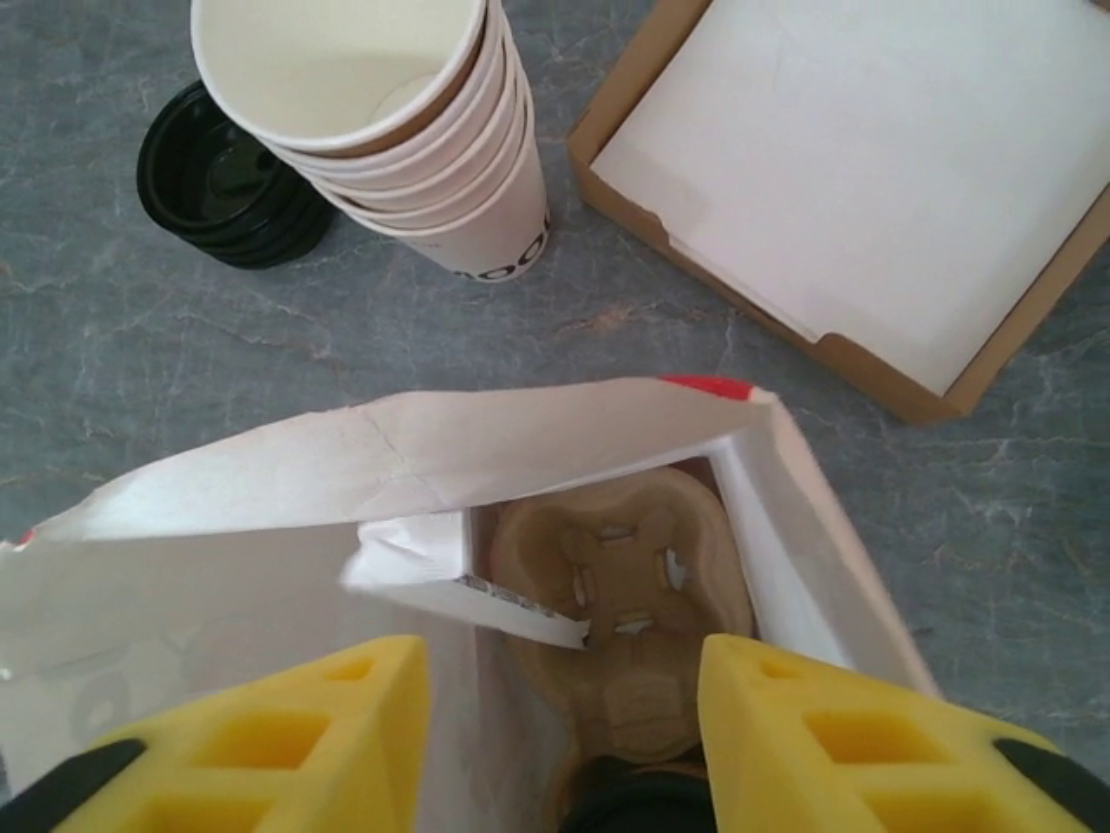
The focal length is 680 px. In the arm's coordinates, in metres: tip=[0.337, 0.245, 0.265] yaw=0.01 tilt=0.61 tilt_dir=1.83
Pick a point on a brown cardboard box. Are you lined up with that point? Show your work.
Brown cardboard box: at (973, 386)
Going straight down, the gripper lands at: (650, 547)
Offset right in the image ≈ 0.132 m
Offset up in the image ≈ 0.067 m
Image right, in the arm's axes = (cos(yaw), sin(yaw)) = (cos(0.01), sin(0.01)) = (1.000, 0.010)
Image up, in the arm's axes = (-sin(yaw), cos(yaw)) = (-0.010, 1.000)
Move = offset right * image right + offset up * image up = 0.132 * (1.000, 0.010) + 0.067 * (-0.010, 1.000) = (0.131, 0.068) m
New position = tip + move = (0.337, 0.245) + (0.131, 0.068) = (0.468, 0.313) m
Distance to move = sqrt(0.131^2 + 0.068^2) = 0.148 m
Lined up (within 0.02 m)? 0.148 >= 0.02, so no
